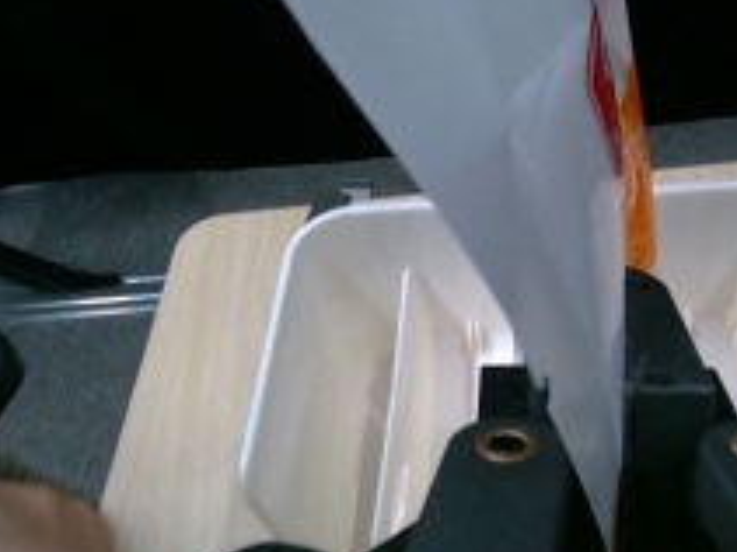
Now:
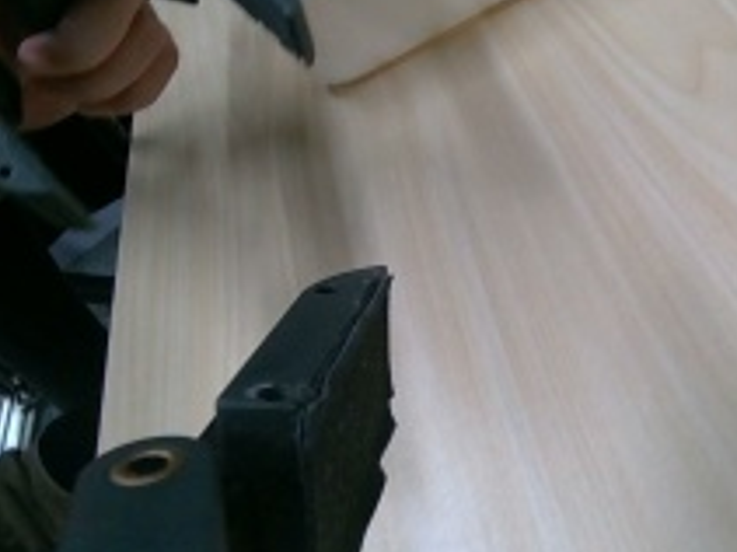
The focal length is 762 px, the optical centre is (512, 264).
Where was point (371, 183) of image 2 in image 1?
out of view
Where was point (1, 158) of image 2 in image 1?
moved
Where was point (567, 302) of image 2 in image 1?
out of view
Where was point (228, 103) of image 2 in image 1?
[229, 512]
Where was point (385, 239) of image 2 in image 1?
out of view
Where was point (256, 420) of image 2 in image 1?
on the gripper
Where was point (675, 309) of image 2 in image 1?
out of view
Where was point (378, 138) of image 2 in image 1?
out of view
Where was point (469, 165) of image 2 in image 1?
out of view
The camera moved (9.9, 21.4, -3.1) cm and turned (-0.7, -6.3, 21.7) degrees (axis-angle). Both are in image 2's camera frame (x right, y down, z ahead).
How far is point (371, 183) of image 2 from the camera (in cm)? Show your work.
Match in image 1: out of view, so can't triangulate
Depth by eye ≈ 28.8 cm
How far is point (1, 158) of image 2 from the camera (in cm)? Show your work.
Match in image 1: it moved, so can't triangulate
Depth by eye ≈ 17.4 cm
